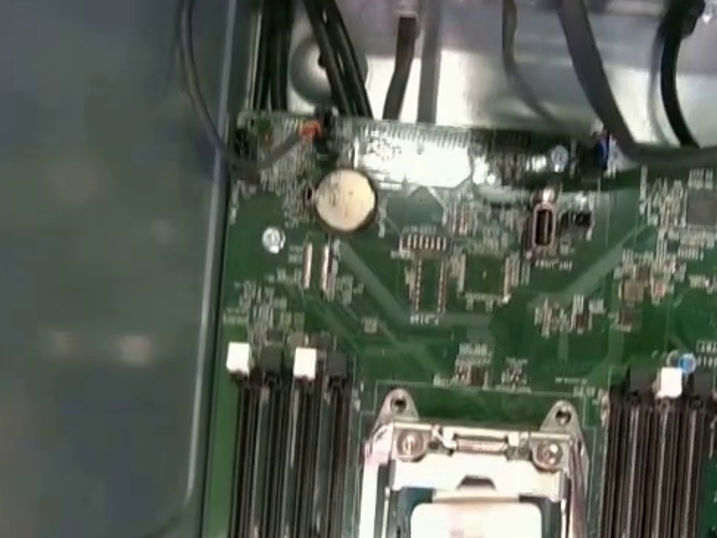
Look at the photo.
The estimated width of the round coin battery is 2.0 cm.
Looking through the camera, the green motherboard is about 19.8 cm away.
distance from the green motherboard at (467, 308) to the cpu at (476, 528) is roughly 7.2 cm
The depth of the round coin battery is 19.1 cm.
